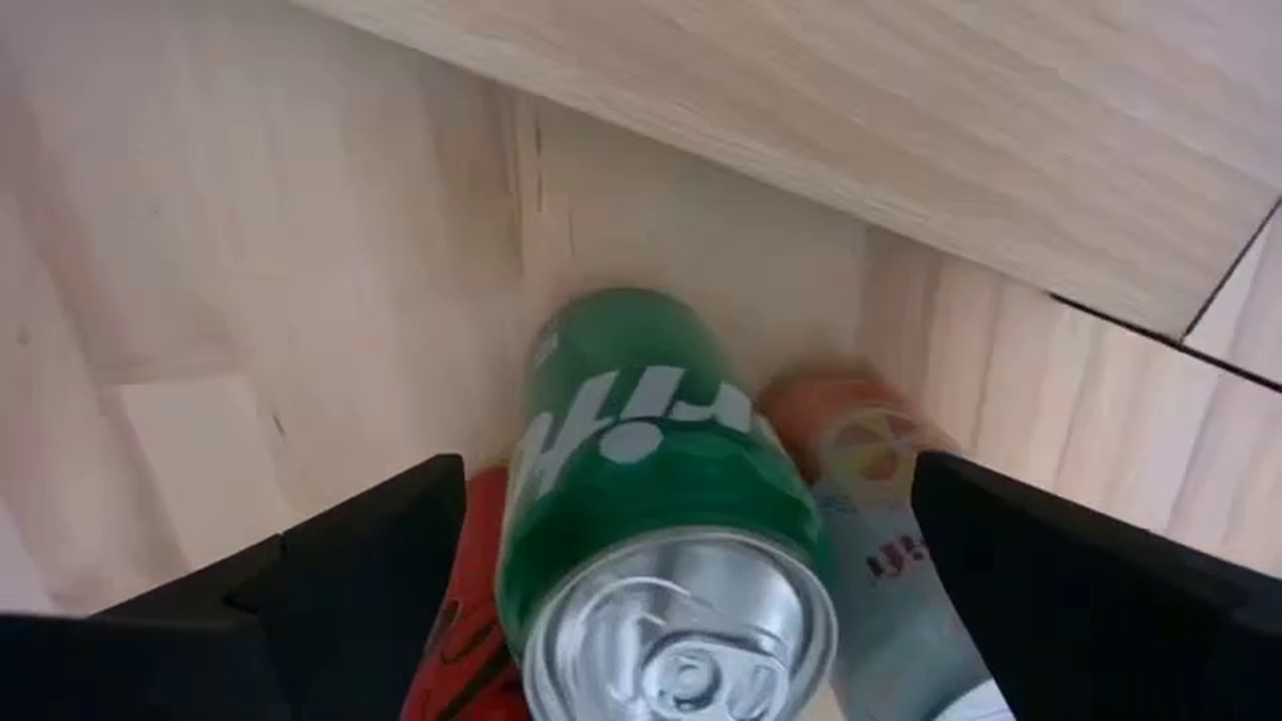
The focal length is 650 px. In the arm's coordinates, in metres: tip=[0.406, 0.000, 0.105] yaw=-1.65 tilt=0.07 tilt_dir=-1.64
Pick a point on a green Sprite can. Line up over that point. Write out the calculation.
Green Sprite can: pixel (652, 491)
Where the gripper would land: (698, 473)
Gap right in the image ≈ -0.008 m
Gap up in the image ≈ -0.001 m
Image right, in the arm's axes = (cos(yaw), sin(yaw)) = (cos(-1.65), sin(-1.65)) = (-0.079, -0.997)
Image up, in the arm's axes = (-sin(yaw), cos(yaw)) = (0.997, -0.079)
Move = gap right × image right + gap up × image up = -0.008 × (-0.079, -0.997) + (-0.001) × (0.997, -0.079) = (0.000, 0.008) m
Goal = tip + move = (0.406, 0.000) + (0.000, 0.008) = (0.406, 0.008) m
Length of the move = √(0.000² + 0.008²) = 0.008 m
Lined up already (within 0.02 m)? 0.008 < 0.02, so yes
